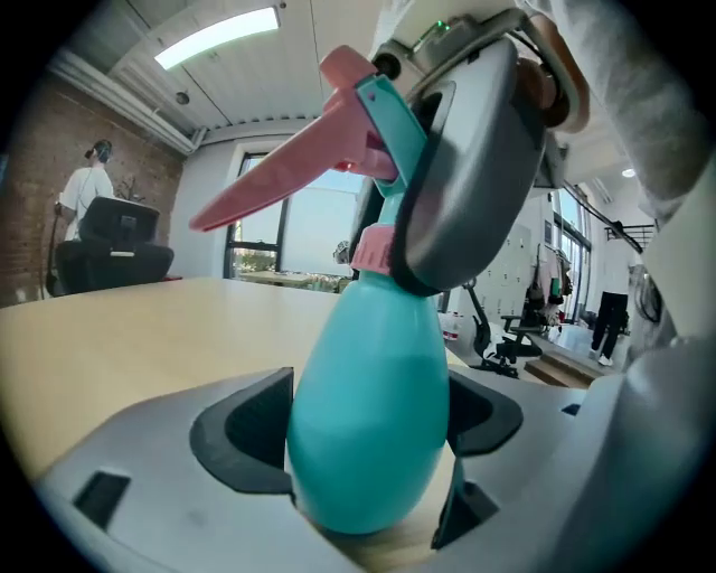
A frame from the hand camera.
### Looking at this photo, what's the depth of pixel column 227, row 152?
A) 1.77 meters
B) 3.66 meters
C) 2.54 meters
A)

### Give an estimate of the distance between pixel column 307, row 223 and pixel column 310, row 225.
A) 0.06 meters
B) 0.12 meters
A)

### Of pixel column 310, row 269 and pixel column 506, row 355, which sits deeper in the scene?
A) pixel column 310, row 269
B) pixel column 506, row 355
A)

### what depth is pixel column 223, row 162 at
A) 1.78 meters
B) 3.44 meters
A)

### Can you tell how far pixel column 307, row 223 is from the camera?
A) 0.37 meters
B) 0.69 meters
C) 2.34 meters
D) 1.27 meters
C)

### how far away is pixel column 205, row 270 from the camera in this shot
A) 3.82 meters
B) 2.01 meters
B)

